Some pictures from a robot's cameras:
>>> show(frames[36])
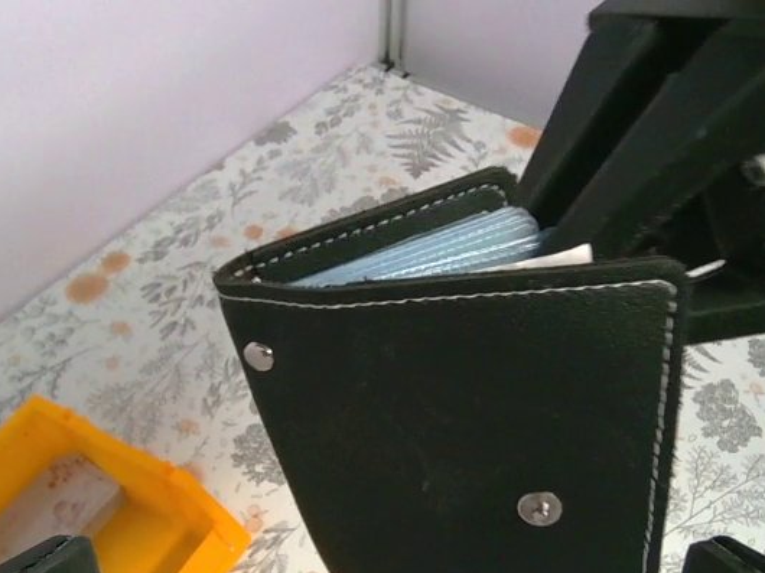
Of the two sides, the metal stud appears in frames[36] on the left.
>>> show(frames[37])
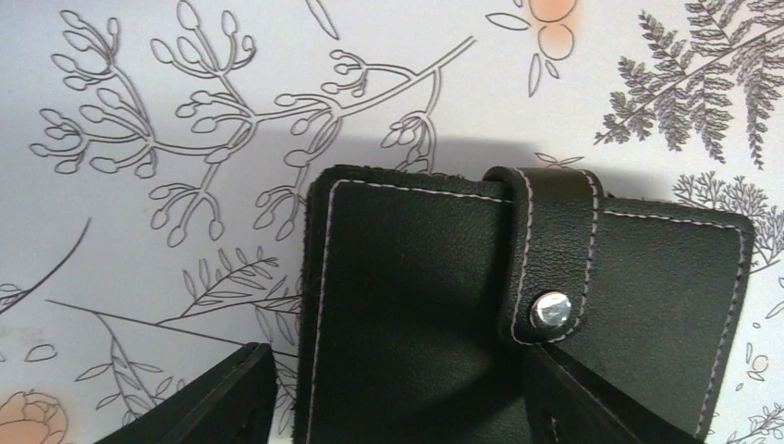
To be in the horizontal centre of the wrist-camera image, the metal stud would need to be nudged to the left.
